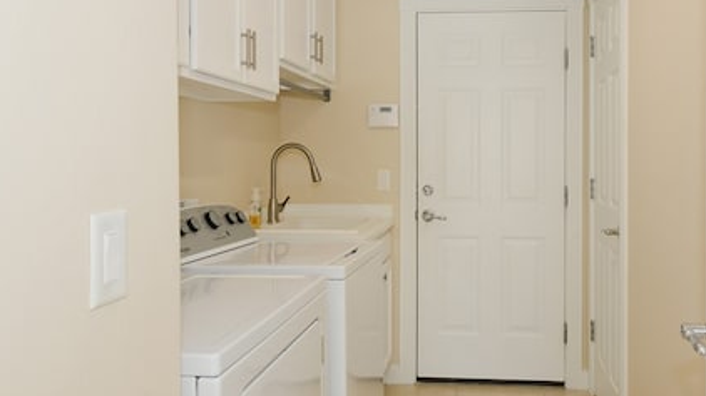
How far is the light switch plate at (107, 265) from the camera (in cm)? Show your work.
Endpoints: (107, 211), (107, 303)
True span ~ 11.3 cm
Span in pixels = 303 - 211 = 92 px
Focal length ~ 650 px
Distance from the camera = focal length * true span / span in pixels = 650 * 11.3 / 92 = 79.8 cm
